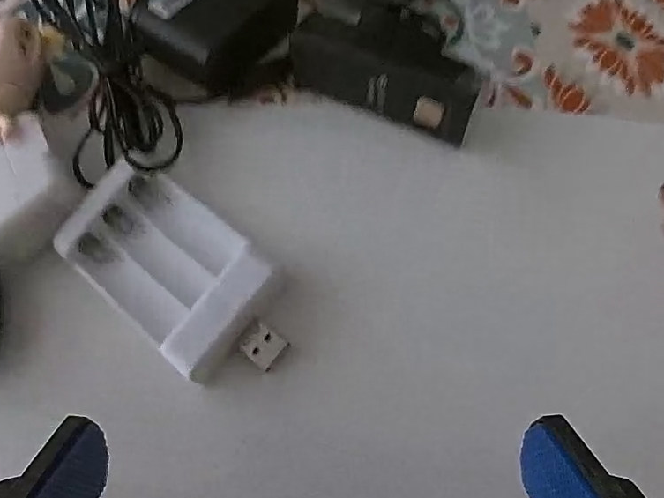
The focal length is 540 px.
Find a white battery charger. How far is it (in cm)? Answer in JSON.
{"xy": [173, 272], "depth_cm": 18.4}
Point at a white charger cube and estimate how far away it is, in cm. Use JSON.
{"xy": [8, 194], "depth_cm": 17.1}
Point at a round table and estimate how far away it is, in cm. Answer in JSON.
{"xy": [481, 327], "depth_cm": 17.2}
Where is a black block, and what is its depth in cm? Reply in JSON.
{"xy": [383, 78], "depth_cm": 17.5}
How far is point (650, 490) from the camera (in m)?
0.15
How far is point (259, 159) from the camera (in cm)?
19.6
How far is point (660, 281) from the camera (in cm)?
17.0
